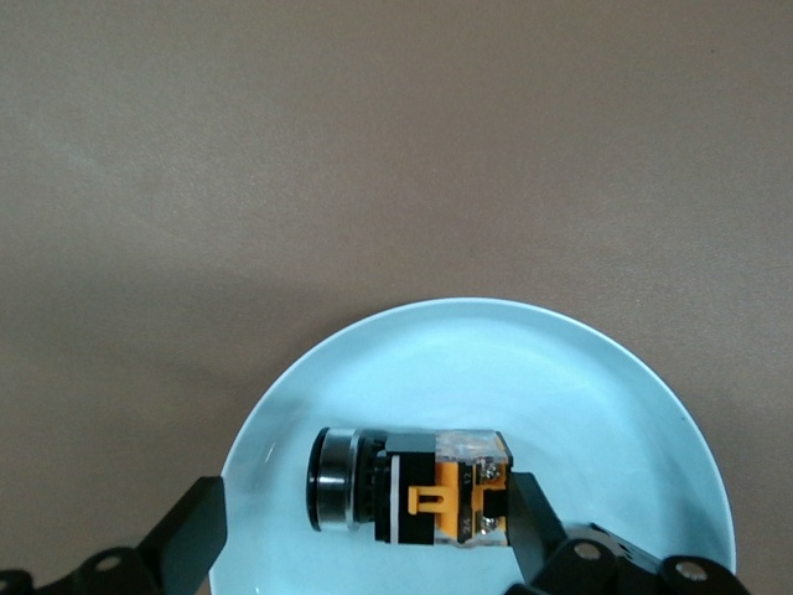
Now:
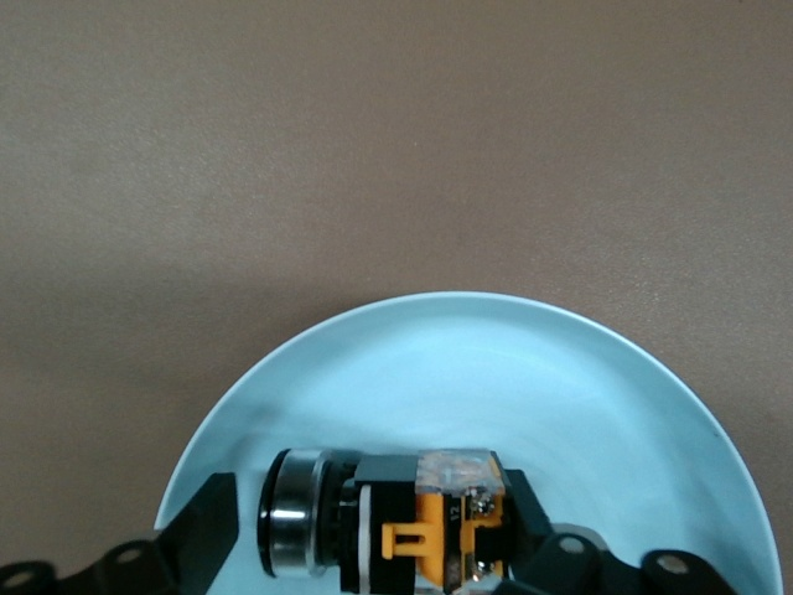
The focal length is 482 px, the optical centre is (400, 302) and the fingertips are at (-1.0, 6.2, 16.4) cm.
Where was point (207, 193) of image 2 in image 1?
[255, 211]
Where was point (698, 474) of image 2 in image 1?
[670, 452]
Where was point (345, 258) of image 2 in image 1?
[373, 267]
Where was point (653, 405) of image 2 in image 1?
[634, 395]
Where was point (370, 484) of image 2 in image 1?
[398, 454]
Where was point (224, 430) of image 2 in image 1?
[275, 410]
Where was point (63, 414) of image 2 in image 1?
[131, 397]
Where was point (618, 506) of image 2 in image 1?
[603, 478]
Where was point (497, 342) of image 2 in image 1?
[503, 340]
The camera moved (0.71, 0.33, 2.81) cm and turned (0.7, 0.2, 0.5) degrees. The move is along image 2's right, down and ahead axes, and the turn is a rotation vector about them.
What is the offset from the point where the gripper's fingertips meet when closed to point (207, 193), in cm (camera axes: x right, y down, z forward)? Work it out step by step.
In image 1: (255, 211)
Lens distortion: small
Without the rotation = (255, 211) rotated by (-0.7, -0.2, -0.5) degrees = (253, 218)
Parallax in x = 253 - 207 = 46 px
Pixels from centre = 253 - 400 = -147 px
Depth = (focal length × move right - pixels from centre × move ahead) / parallax = (482 × 0.71 - (-147) × 2.81) / 46 = (342.22 - (-413.07)) / 46 = 755.29 / 46 = 16.4 cm
Right of the camera = (x - centre x) × depth / focal length = (207 - 400) × 16.4 / 482 = -6.6 cm
Down from the camera = (y - centre y) × depth / focal length = (193 - 302) × 16.4 / 482 = -3.7 cm
Offset = (right, down, depth) - fingertips = (-6.6, -3.7, 16.4) - (-1.0, 6.2, 16.4) = (-5.6, -9.9, 0.0) cm
Is that point where the fingertips would close? no
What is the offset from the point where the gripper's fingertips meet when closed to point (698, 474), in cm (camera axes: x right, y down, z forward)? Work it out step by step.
In image 1: (670, 452)
Lens distortion: small
Without the rotation = (670, 452) rotated by (-0.7, -0.2, -0.5) degrees = (670, 456)
Parallax in x = 670 - 698 = -28 px
Pixels from centre = 670 - 400 = 270 px
Depth = (focal length × move right - pixels from centre × move ahead) / parallax = (482 × 0.71 - 270 × 2.81) / (-28) = (342.22 - 758.7) / (-28) = -416.48 / (-28) = 14.9 cm
Right of the camera = (x - centre x) × depth / focal length = (698 - 400) × 14.9 / 482 = 9.2 cm
Down from the camera = (y - centre y) × depth / focal length = (474 - 302) × 14.9 / 482 = 5.3 cm
Offset = (right, down, depth) - fingertips = (9.2, 5.3, 14.9) - (-1.0, 6.2, 16.4) = (10.2, -0.9, -1.5) cm
Is that point where the fingertips would close? no
